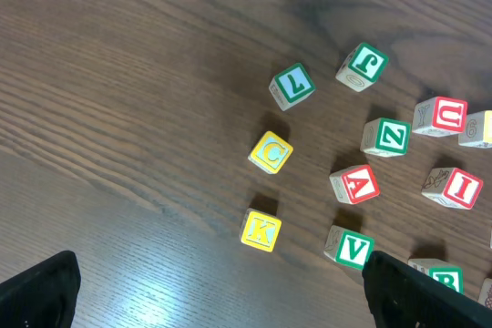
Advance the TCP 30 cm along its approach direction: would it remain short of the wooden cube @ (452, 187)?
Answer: no
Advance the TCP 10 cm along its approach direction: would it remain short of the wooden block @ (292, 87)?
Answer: yes
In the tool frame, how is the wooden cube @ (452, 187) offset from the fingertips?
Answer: 21.5 cm right; 6.5 cm down; 16.2 cm forward
